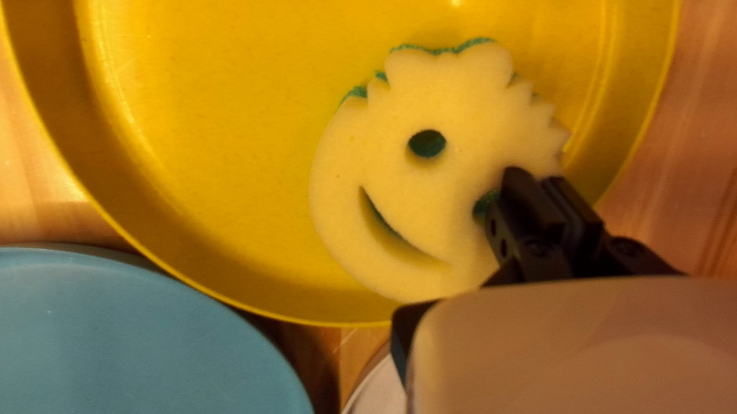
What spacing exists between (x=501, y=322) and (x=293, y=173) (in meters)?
0.136

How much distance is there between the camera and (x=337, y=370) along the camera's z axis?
0.242 meters

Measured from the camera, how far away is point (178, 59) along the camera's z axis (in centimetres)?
16.5

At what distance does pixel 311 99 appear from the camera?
0.178 m

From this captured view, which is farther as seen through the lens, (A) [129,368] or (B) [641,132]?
(A) [129,368]

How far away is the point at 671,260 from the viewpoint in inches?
9.50

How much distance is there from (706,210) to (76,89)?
12.55 inches

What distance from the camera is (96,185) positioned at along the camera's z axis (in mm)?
163

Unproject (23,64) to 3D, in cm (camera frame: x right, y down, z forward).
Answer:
(-11.9, -4.9, 14.2)

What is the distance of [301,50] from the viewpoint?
170mm

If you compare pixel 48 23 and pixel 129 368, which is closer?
pixel 48 23

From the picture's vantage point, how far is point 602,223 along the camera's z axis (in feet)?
0.382

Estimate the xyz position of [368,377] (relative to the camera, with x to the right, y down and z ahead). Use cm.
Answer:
(0.2, 10.2, 24.0)

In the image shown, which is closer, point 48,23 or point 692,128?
point 48,23

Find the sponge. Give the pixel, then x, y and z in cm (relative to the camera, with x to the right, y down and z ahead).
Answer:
(415, 173), at (1.9, -1.2, 15.1)

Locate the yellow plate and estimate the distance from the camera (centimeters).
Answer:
[222,153], 18.2 centimeters

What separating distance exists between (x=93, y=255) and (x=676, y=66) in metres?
0.280

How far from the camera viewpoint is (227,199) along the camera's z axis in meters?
0.190

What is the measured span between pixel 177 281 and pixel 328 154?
9.1cm
